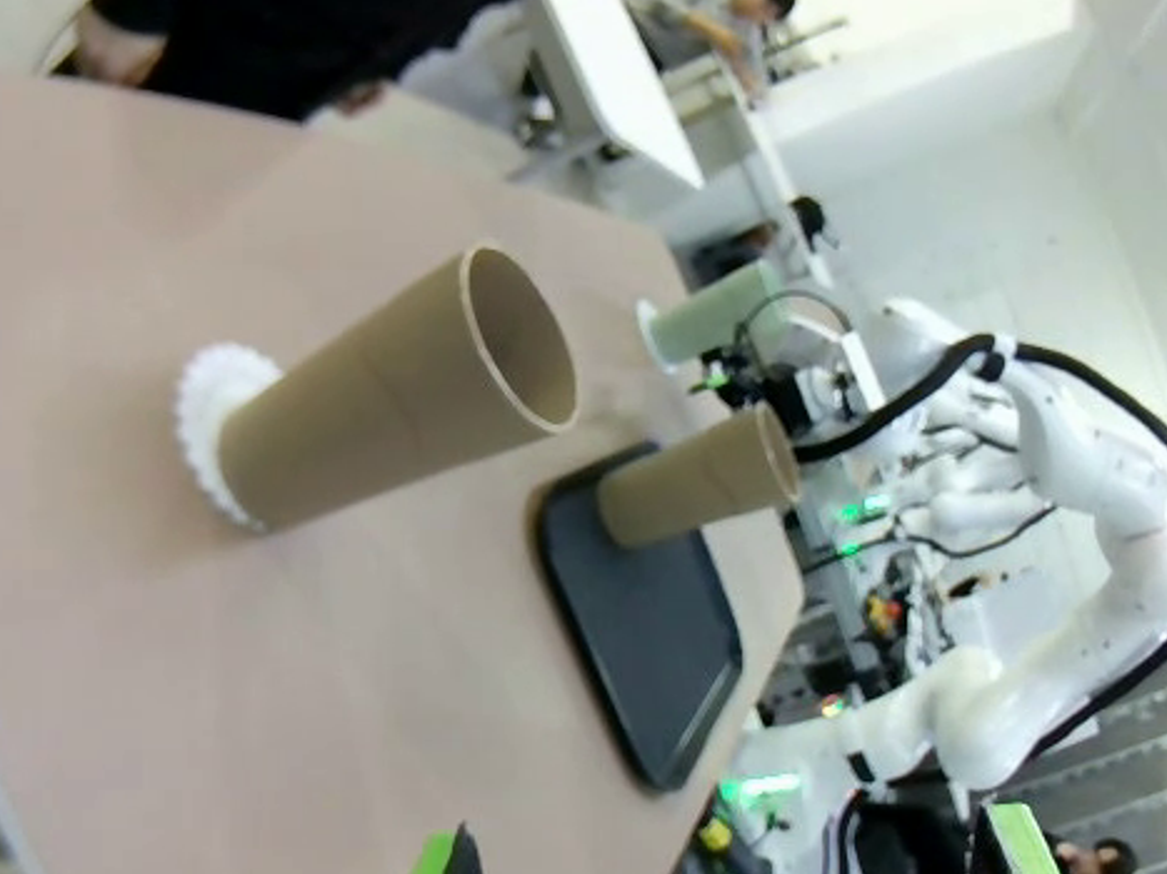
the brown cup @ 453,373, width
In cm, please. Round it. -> 7 centimetres
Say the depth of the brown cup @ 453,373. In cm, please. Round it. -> 34 centimetres
